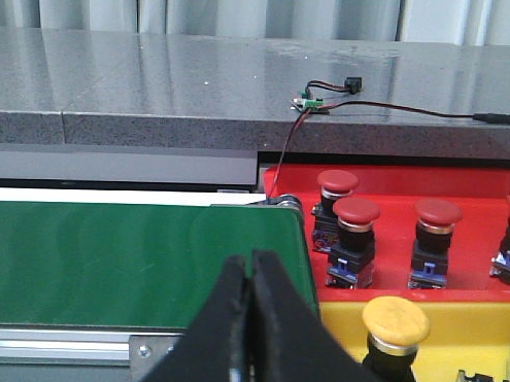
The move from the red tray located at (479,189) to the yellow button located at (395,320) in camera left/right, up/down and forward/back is 19 centimetres to the left, 5 centimetres down and 32 centimetres back.
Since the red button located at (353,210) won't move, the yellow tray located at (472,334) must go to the left in the image to meet it.
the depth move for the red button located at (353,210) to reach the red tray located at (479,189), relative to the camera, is farther
